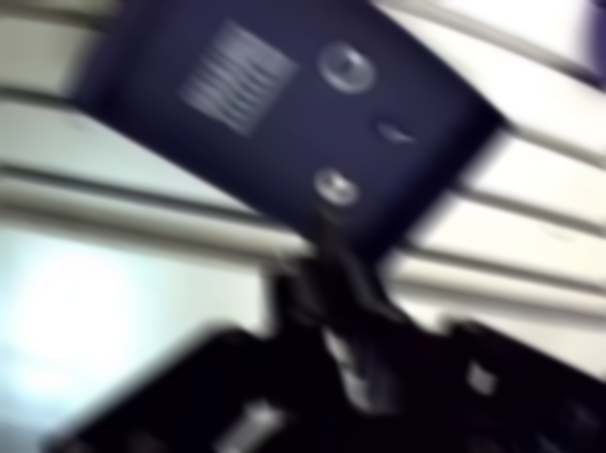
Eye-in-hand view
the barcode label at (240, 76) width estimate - 3.6cm
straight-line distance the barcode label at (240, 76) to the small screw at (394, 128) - 9.2cm
